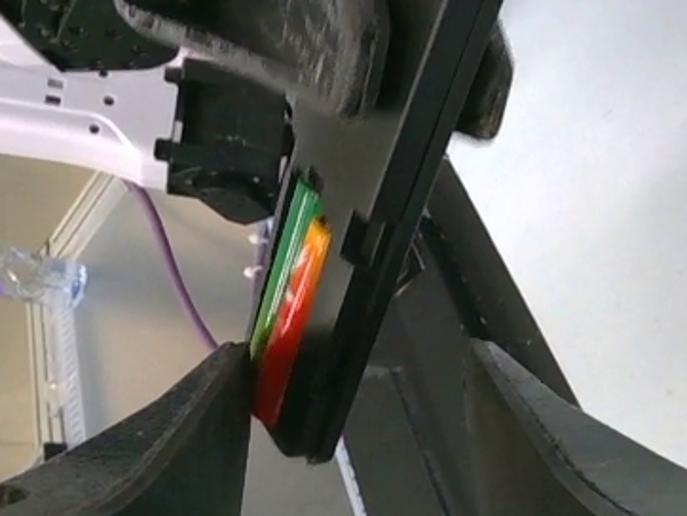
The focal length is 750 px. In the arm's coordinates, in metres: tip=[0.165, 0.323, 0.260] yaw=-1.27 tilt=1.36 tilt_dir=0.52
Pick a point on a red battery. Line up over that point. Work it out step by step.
Red battery: pixel (289, 323)
Where the gripper would land: (361, 350)
Gap right in the picture: about 0.002 m
Gap up in the picture: about 0.000 m
Picture right, in the arm's axes = (cos(yaw), sin(yaw)) = (cos(-1.27), sin(-1.27)) = (0.296, -0.955)
Picture up, in the arm's axes = (-sin(yaw), cos(yaw)) = (0.955, 0.296)
Move = gap right * picture right + gap up * picture up = 0.002 * (0.296, -0.955) + 0.000 * (0.955, 0.296) = (0.001, -0.002) m
New position = tip + move = (0.165, 0.323) + (0.001, -0.002) = (0.166, 0.321) m
Length of the move = sqrt(0.001^2 + (-0.002)^2) = 0.002 m
Lined up before moving (within 0.02 m)? 0.002 < 0.02, so yes
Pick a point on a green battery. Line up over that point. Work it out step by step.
Green battery: pixel (291, 247)
Where the gripper would land: (361, 350)
Gap right in the picture: about 0.005 m (measured parallel to the ground, though from here the point appears left of the landing spot)
Gap up in the picture: about 0.014 m
Picture right, in the arm's axes = (cos(yaw), sin(yaw)) = (cos(-1.27), sin(-1.27)) = (0.296, -0.955)
Picture up, in the arm's axes = (-sin(yaw), cos(yaw)) = (0.955, 0.296)
Move = gap right * picture right + gap up * picture up = 0.005 * (0.296, -0.955) + 0.014 * (0.955, 0.296) = (0.015, -0.001) m
New position = tip + move = (0.165, 0.323) + (0.015, -0.001) = (0.180, 0.322) m
Length of the move = sqrt(0.015^2 + (-0.001)^2) = 0.015 m
Lined up before moving (within 0.02 m)? 0.015 < 0.02, so yes
